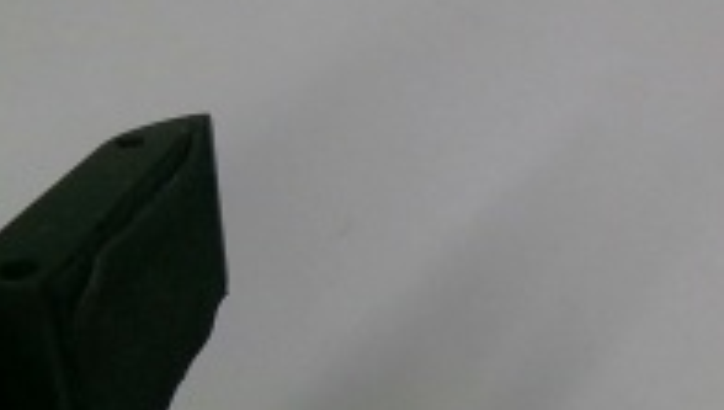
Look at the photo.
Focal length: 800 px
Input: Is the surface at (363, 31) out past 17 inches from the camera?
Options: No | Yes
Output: No
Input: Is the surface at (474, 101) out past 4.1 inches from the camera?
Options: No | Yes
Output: Yes
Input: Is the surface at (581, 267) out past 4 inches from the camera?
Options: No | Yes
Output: Yes
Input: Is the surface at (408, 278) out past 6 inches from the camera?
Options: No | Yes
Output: Yes
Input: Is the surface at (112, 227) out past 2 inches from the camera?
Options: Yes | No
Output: Yes
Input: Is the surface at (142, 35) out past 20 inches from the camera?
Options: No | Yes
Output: No
